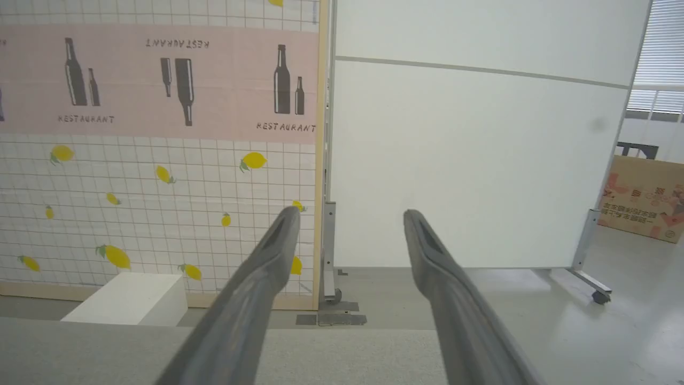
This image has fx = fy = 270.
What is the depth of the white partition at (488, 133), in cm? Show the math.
Physical size ~ 113.7 cm
Opposite edges: (333, 133), (618, 133)
Apparent size = 618 - 333 = 285 px
Depth = focal length * physical size / apparent size = 270 * 113.7 / 285 = 107.7 cm
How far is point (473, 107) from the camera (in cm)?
97.6
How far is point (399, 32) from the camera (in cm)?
89.9
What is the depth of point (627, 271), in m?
1.272
